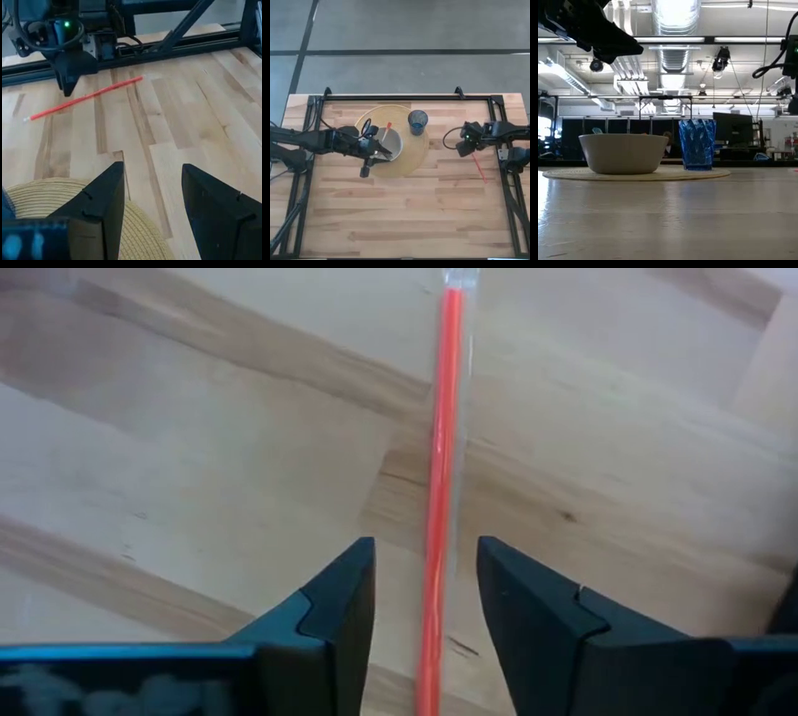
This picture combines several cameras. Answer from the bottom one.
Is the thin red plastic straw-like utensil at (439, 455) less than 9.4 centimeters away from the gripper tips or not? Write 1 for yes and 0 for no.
1
